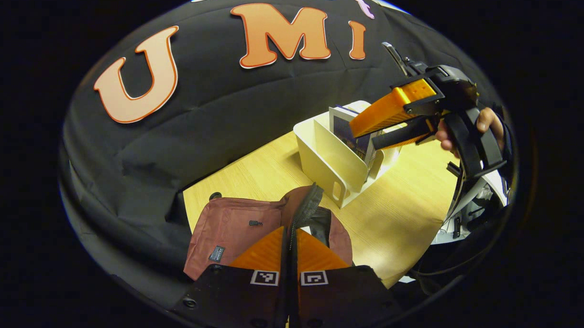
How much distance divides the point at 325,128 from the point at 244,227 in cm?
38.8

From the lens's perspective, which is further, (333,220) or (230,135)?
(230,135)

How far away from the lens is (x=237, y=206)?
37.0cm

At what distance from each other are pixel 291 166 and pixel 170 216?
1.776 feet

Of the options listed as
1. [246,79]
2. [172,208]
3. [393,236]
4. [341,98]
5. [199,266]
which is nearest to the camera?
[199,266]

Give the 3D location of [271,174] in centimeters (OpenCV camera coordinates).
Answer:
(-7.7, 4.7, 56.9)

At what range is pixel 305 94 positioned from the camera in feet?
1.916

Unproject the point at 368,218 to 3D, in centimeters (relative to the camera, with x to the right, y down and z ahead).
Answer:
(22.1, 17.5, 37.6)

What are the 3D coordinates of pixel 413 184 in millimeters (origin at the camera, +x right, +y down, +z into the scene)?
(439, 79, 419)

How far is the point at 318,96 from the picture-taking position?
638 mm

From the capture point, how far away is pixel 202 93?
0.341 meters

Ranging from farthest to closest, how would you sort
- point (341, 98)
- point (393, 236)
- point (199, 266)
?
point (341, 98) → point (393, 236) → point (199, 266)

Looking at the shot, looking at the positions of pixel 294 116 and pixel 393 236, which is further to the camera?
pixel 294 116

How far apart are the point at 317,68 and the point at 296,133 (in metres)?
0.359

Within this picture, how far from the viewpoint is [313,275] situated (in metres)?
0.061

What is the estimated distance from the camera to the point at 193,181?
1.821ft

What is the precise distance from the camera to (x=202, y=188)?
56.1 centimetres

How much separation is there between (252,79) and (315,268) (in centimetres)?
51.8

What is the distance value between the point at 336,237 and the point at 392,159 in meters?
0.376

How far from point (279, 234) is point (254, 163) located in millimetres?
525

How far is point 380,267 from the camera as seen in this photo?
0.260 metres

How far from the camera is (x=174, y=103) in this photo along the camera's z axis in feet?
1.001

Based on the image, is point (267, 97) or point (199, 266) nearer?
point (199, 266)
